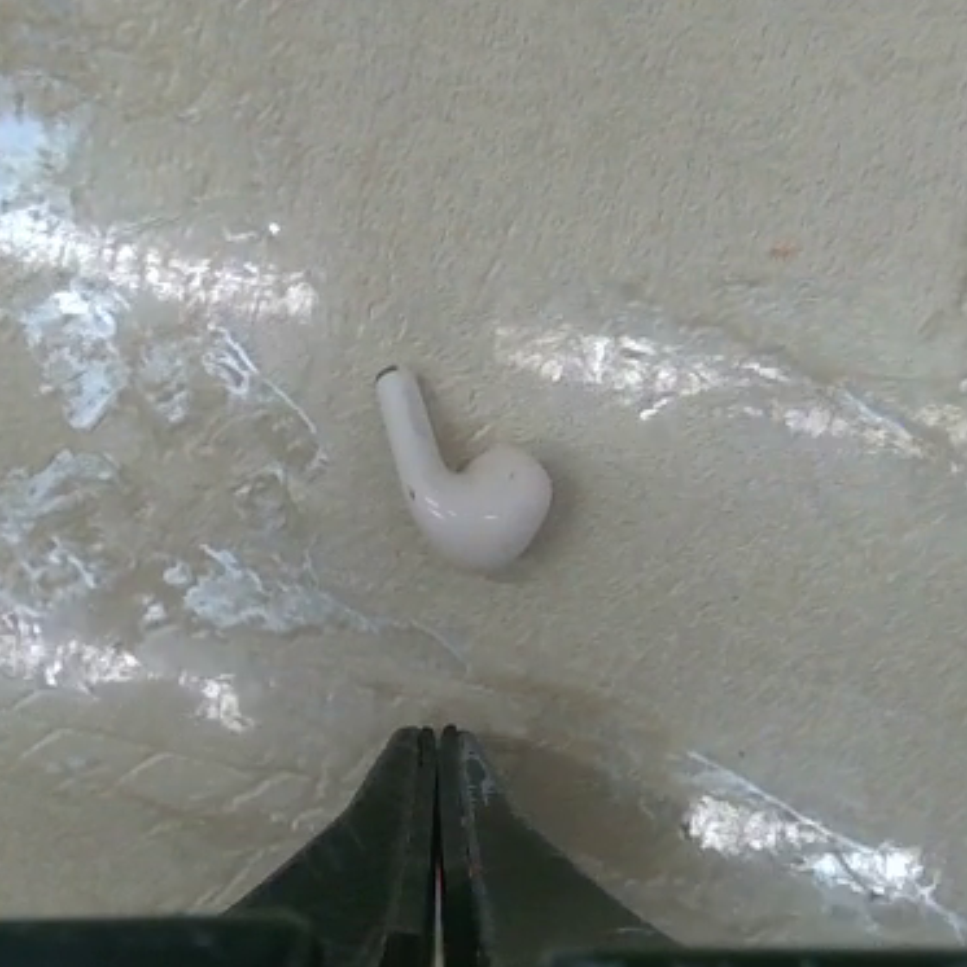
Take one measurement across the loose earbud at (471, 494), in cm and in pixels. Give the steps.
Actual size ~ 2.4 cm
Endpoints: (386, 434), (533, 537)
Size in pixels = sqrt((533 - 386)**2 + (537 - 434)**2) = 179 px
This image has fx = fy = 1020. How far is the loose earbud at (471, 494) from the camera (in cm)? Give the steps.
Depth = focal length * actual size / size in pixels = 1020 * 2.4 / 179 = 13.7 cm
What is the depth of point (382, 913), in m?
0.081
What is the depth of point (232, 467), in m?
0.151
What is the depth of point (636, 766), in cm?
15.0
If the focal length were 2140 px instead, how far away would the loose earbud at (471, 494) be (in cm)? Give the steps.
Depth = focal length * actual size / size in pixels = 2140 * 2.4 / 179 = 28.7 cm
